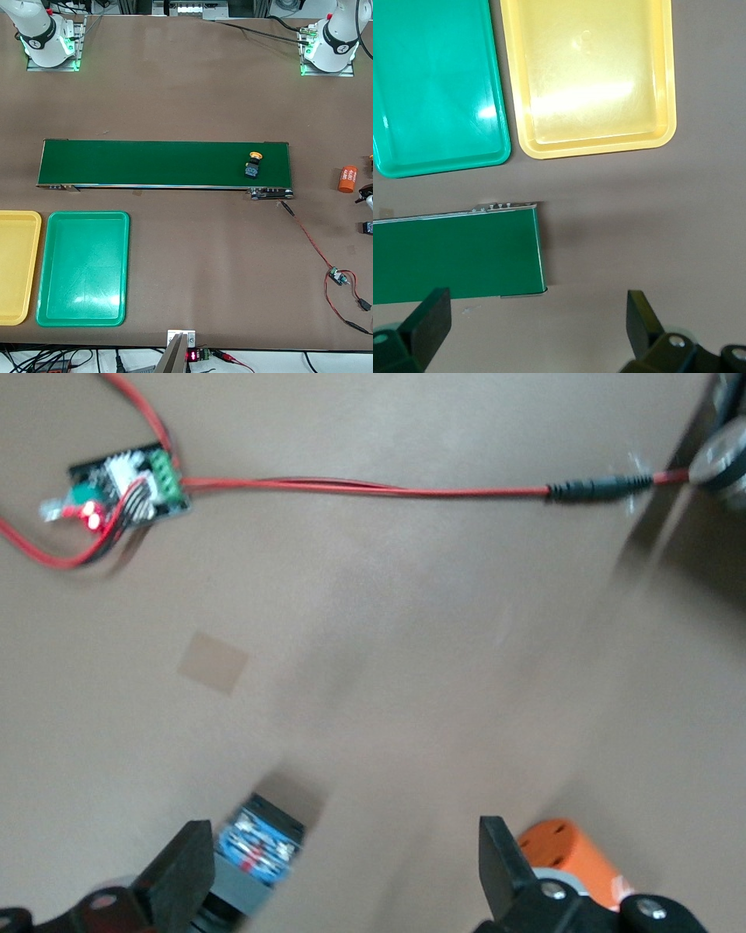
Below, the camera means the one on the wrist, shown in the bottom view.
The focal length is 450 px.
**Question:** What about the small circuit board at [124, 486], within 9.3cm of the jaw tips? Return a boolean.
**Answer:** false

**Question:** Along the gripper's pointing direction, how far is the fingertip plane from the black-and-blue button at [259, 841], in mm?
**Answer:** Looks like 37mm.

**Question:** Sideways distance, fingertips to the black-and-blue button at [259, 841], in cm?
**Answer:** Best guess: 4.3cm left.

